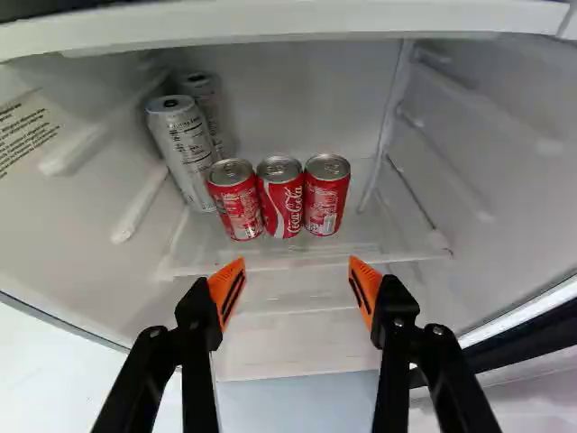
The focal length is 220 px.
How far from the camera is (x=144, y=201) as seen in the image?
0.847 feet

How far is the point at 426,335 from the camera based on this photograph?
0.12 m

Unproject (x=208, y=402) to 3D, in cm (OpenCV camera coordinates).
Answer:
(-3.5, 7.0, 8.3)

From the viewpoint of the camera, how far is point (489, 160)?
22.5 centimetres

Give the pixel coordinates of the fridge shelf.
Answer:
(383,243)

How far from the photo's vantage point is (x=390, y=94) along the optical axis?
40.4 centimetres

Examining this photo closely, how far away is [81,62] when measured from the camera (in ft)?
0.59

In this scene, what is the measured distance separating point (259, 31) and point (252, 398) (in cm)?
65.7

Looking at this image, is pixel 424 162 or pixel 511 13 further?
pixel 424 162

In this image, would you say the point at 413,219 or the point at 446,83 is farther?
the point at 413,219

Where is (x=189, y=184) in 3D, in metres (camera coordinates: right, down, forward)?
(-0.152, -0.057, 0.302)

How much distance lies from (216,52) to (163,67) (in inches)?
3.43

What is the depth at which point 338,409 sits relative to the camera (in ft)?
1.62

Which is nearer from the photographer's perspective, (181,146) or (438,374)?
(438,374)

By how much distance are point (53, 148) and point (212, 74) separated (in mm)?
275

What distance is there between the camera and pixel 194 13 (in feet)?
0.36

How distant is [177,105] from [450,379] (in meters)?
0.34

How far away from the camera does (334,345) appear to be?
1.649ft
